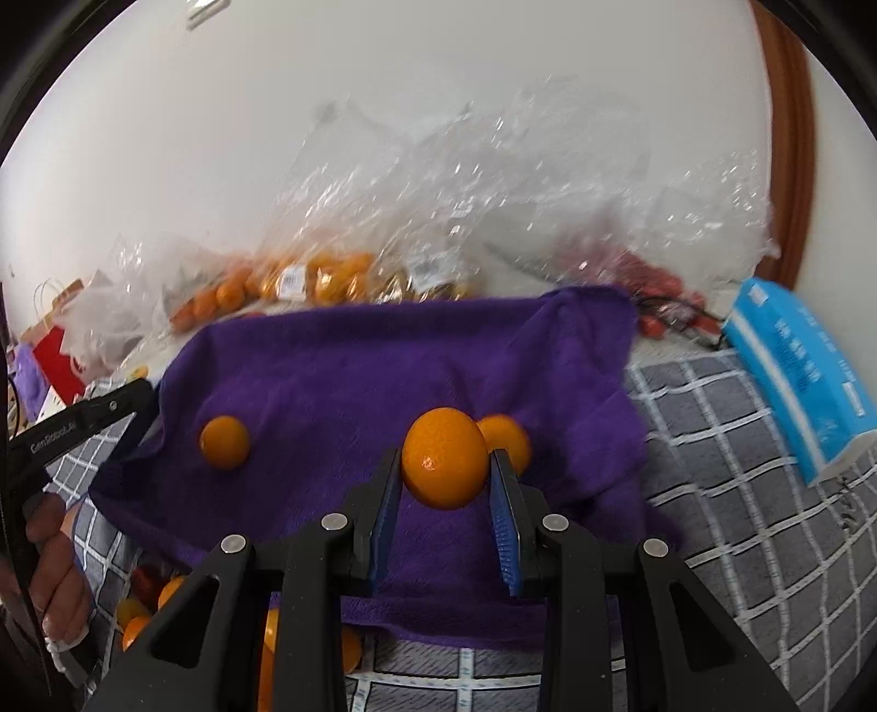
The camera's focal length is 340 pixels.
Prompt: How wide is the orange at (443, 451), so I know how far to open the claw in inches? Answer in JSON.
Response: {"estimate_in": 1.1}

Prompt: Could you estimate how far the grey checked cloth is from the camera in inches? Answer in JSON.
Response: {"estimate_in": 6.0}

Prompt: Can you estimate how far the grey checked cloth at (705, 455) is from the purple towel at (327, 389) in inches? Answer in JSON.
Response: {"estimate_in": 10.0}

